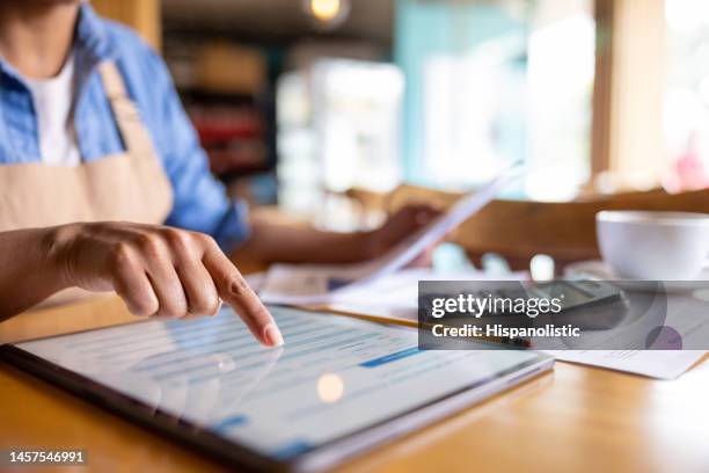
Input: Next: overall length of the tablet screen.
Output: 25.0 cm
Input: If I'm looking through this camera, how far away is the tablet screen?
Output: 43.3 cm
